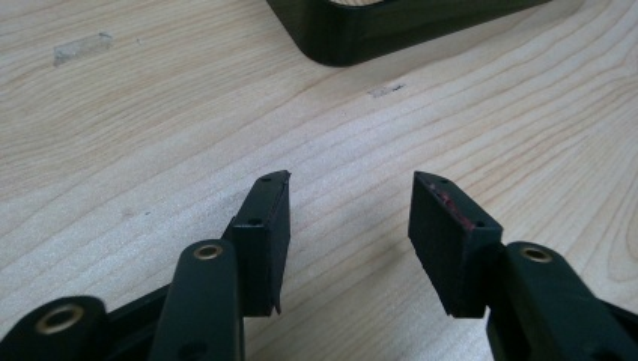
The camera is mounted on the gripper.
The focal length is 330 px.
Ranking the surface at column 42, row 227 and the surface at column 411, row 173 by distance from the camera, which comes out farther?
the surface at column 411, row 173
Which object has the greater depth, the surface at column 402, row 78 or the surface at column 62, row 265?
the surface at column 402, row 78
In this picture, how far from the camera is the surface at column 539, row 75?
about 16.2 centimeters
